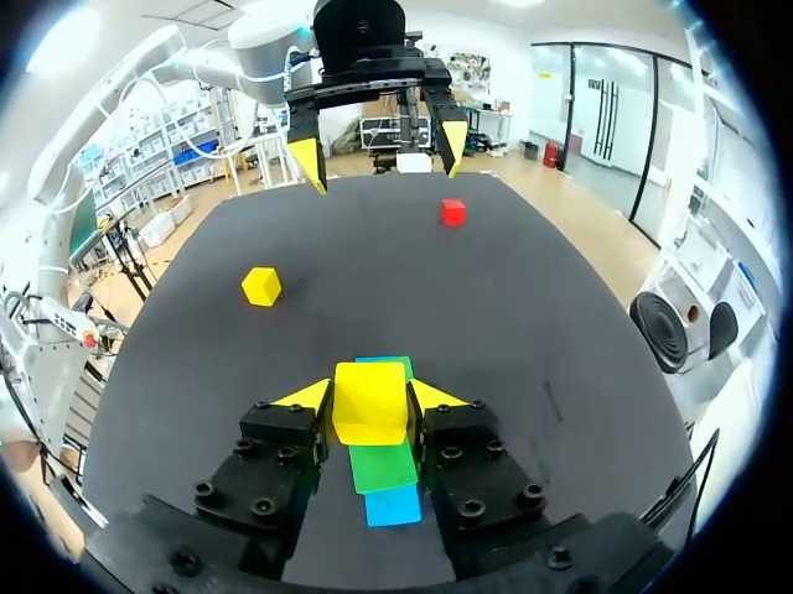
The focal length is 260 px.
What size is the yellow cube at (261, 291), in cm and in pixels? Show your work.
Actual size ≈ 4.1 cm
Edges: (261, 267), (261, 305)
Apparent size = 305 - 267 = 38 px
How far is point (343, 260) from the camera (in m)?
0.324
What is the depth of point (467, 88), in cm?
317.8
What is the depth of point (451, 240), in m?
0.346
